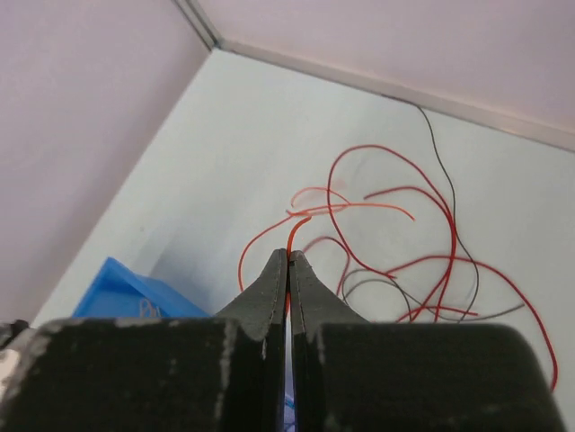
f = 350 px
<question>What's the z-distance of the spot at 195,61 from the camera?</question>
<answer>727 millimetres</answer>
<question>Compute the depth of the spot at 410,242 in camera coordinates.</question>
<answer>460 millimetres</answer>
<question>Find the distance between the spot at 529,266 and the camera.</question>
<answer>406 millimetres</answer>
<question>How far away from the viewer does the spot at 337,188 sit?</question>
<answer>519 millimetres</answer>
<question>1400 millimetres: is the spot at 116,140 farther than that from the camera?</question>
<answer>no</answer>
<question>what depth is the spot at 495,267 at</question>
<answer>417 millimetres</answer>
